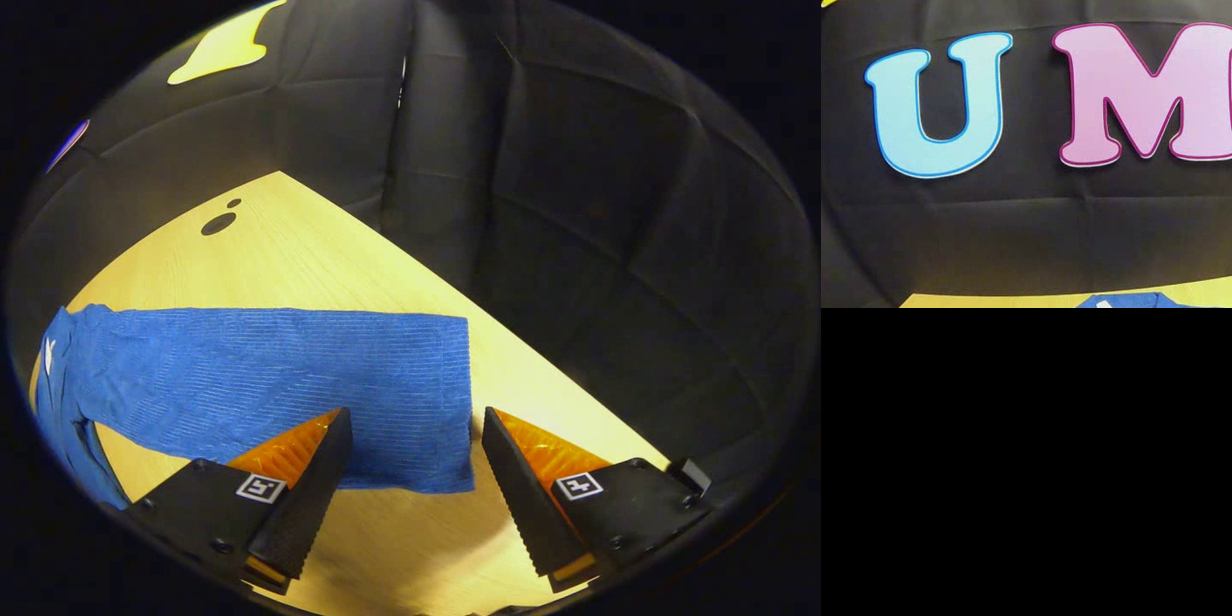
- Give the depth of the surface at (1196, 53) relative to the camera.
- ~0.535 meters.
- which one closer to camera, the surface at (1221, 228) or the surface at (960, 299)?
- The surface at (1221, 228).
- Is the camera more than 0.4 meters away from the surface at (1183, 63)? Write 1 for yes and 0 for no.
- 1
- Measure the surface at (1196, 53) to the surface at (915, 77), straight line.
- ~0.587 meters.
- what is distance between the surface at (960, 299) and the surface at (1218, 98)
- ~0.803 meters.
